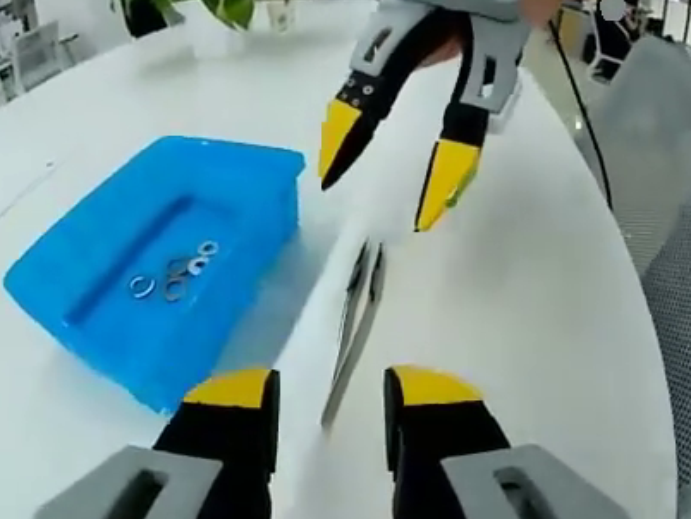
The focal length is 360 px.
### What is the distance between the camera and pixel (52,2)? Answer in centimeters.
About 170.5 centimetres.

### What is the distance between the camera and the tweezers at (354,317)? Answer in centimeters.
About 19.6 centimetres.

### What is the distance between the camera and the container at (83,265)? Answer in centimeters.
About 18.6 centimetres.

